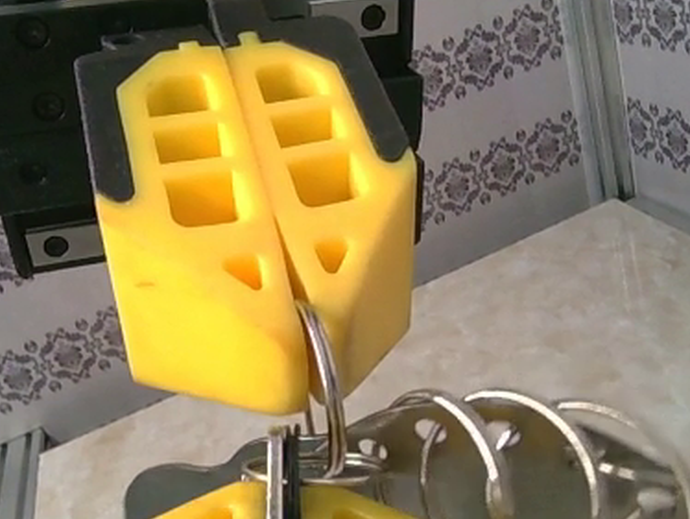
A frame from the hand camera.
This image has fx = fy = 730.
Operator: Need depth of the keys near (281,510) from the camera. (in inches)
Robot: 3.1
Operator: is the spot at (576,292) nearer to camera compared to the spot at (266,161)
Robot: no
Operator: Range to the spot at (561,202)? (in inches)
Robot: 35.7
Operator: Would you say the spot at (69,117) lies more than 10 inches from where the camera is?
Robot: no
